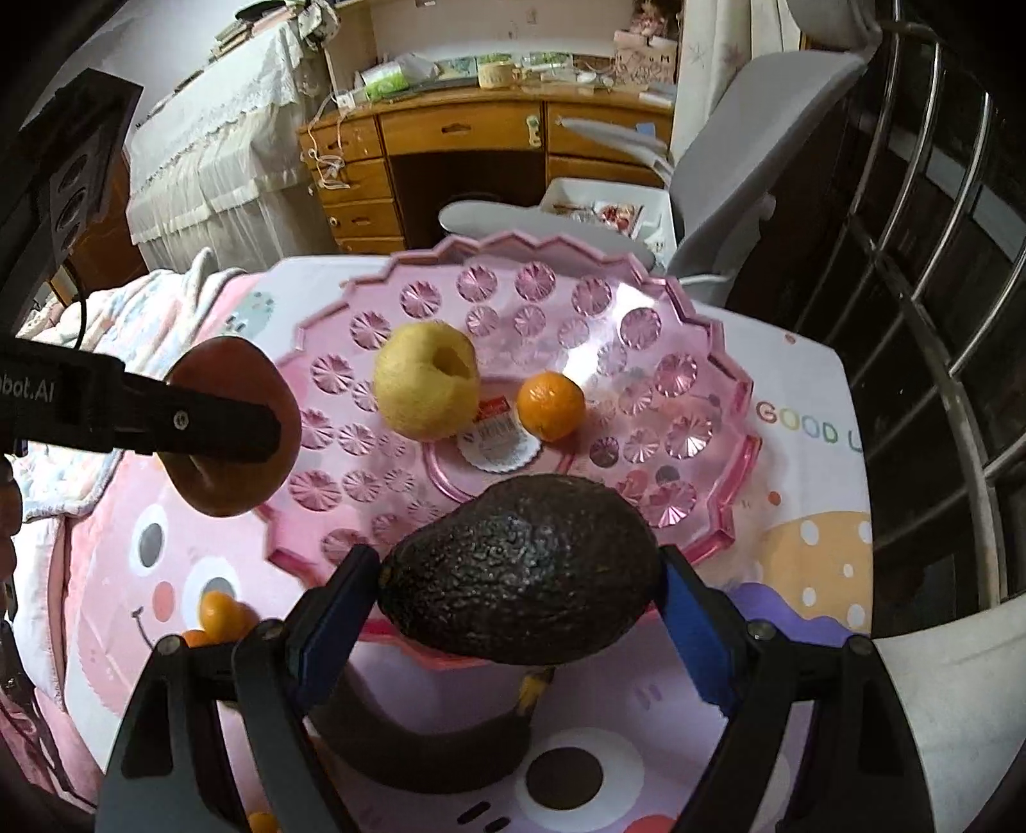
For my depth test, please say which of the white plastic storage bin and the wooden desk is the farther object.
the wooden desk
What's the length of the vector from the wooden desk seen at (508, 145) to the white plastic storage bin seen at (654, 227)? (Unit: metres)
0.479 metres
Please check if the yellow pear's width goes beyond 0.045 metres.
yes
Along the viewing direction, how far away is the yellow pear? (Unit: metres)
0.205 metres
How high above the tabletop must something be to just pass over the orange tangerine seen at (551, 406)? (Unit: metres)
0.043 metres
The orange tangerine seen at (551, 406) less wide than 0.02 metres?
no
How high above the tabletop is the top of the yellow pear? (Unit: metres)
0.068 metres
